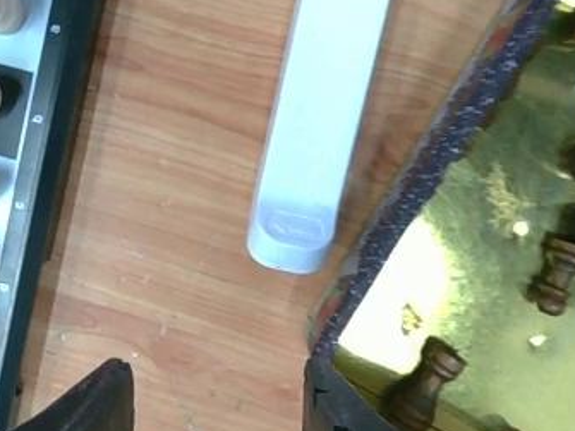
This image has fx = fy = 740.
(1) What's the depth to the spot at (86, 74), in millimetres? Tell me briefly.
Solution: Around 269 millimetres.
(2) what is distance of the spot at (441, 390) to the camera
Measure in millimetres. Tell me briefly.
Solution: Estimated at 293 millimetres.
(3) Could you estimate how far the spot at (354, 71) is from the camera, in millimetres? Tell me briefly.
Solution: Looks like 258 millimetres.
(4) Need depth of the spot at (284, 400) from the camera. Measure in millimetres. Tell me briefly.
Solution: 293 millimetres, roughly.
